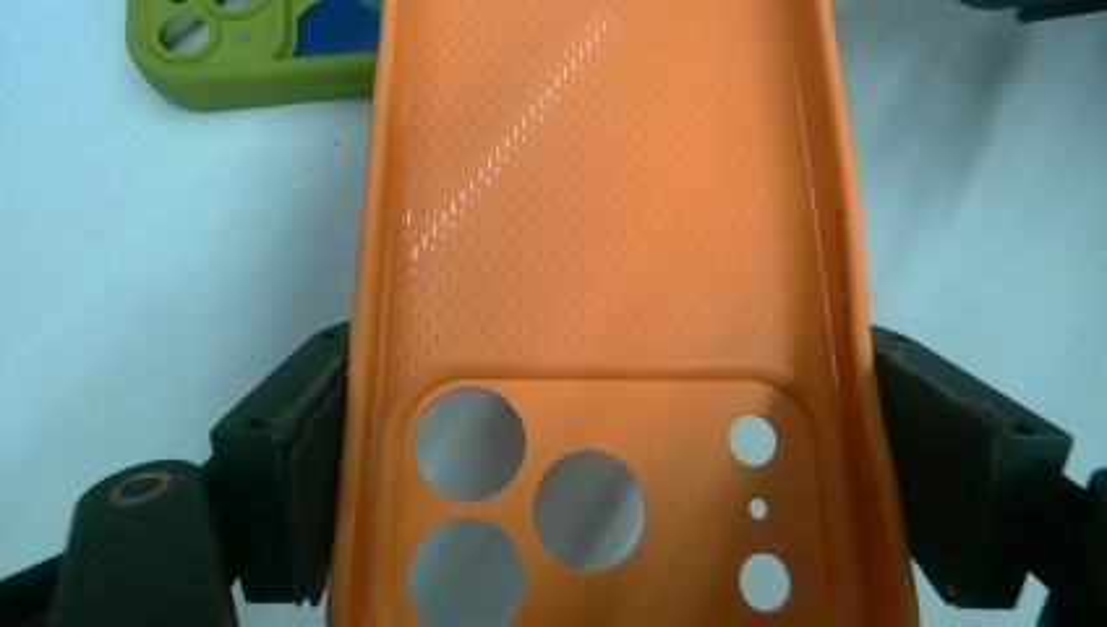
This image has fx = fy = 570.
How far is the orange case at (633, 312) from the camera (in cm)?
7.7
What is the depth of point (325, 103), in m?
0.159
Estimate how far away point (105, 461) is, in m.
0.134
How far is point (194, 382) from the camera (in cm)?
14.0
